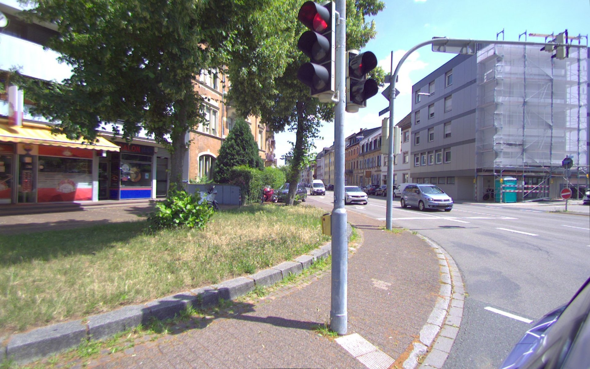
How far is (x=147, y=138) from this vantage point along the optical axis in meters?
9.83

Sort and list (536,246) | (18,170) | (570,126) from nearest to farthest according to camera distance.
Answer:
(536,246), (18,170), (570,126)

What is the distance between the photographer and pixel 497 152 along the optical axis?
1064 inches

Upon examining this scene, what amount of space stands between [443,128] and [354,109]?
3568 centimetres

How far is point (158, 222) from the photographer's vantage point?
7022 mm

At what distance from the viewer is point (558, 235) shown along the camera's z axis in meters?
8.97

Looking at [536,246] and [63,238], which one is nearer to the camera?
[63,238]

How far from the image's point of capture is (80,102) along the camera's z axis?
5361 mm

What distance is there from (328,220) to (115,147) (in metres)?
10.7

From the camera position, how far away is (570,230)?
9849 mm

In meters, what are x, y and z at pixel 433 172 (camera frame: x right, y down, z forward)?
(16.96, -1.03, 36.33)

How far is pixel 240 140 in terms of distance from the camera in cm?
2164

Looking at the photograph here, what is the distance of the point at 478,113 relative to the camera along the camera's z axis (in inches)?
1108

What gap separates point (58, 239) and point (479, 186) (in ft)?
105

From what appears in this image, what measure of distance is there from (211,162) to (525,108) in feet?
88.6

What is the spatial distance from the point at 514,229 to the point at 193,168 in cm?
1746

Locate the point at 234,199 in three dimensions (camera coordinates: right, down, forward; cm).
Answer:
(-345, 109, 1856)

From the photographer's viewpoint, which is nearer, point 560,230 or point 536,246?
point 536,246

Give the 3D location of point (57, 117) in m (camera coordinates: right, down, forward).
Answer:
(-3.97, -1.05, 5.18)

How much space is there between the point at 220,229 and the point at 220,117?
18.3m

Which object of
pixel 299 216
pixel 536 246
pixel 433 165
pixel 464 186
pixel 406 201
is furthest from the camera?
pixel 433 165

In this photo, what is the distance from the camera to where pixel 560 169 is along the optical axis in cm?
2870

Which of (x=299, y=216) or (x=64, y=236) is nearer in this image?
(x=64, y=236)
